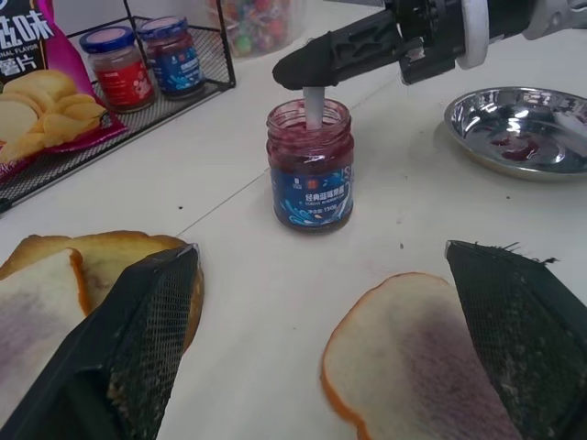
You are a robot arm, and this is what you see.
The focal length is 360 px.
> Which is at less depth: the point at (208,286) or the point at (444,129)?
the point at (208,286)
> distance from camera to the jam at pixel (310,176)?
0.225 m
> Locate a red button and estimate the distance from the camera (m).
no red button in view
